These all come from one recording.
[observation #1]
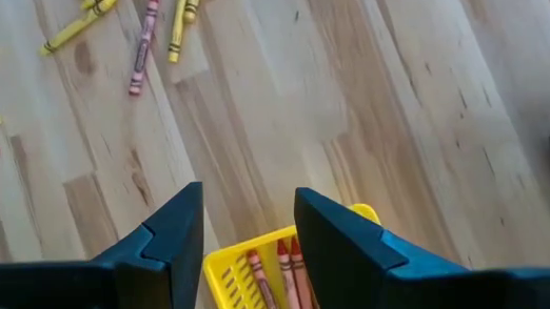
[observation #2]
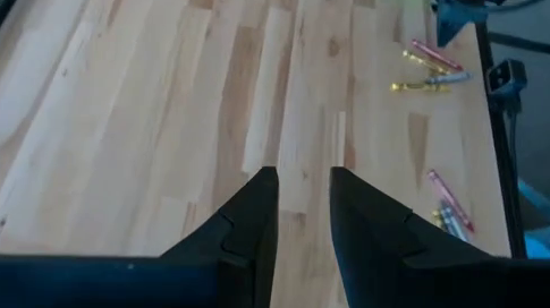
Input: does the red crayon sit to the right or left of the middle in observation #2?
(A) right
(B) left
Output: A
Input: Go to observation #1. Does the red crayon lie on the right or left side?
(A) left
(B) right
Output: A
